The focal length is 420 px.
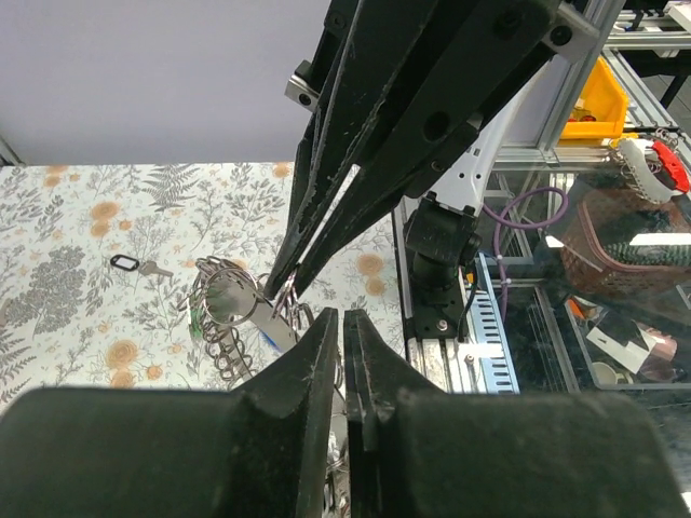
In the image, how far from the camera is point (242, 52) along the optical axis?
66.8cm

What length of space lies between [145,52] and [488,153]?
1.847ft

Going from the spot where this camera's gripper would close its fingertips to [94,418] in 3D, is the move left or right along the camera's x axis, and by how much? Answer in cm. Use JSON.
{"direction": "left", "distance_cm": 1.6}

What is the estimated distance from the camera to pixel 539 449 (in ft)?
0.101

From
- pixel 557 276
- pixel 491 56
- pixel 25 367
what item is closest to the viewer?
pixel 491 56

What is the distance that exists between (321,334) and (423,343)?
1.497 ft

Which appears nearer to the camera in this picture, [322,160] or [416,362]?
[322,160]

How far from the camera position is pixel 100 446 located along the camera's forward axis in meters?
0.031

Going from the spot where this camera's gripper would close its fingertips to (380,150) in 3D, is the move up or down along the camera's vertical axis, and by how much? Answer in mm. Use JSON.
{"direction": "up", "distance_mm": 55}

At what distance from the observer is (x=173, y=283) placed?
607mm

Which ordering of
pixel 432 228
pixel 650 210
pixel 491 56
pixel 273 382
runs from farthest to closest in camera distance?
pixel 650 210, pixel 432 228, pixel 491 56, pixel 273 382

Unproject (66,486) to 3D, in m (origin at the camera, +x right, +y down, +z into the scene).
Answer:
(-0.020, 0.016, 0.029)

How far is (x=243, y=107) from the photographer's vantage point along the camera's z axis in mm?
744

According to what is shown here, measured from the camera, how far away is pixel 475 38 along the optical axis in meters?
0.117

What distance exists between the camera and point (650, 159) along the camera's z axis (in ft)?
2.465

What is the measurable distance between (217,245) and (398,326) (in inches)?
12.02

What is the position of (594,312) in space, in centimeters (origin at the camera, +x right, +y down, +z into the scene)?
(34.2, 6.6, 57.8)

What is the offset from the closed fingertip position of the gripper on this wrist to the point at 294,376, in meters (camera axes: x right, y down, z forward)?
(-0.007, 0.004, -0.064)

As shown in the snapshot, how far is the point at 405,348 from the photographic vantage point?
0.550 m

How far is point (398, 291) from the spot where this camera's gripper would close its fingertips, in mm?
456

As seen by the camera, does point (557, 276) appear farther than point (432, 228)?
Yes

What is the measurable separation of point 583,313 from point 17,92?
970 millimetres

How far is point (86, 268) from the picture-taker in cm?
62.4

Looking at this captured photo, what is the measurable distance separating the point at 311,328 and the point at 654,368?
585 mm

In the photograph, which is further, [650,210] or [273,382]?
[650,210]

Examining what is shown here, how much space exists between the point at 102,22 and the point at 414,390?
2.543 ft

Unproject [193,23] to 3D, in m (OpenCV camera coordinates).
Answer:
(-0.235, -0.367, 0.632)
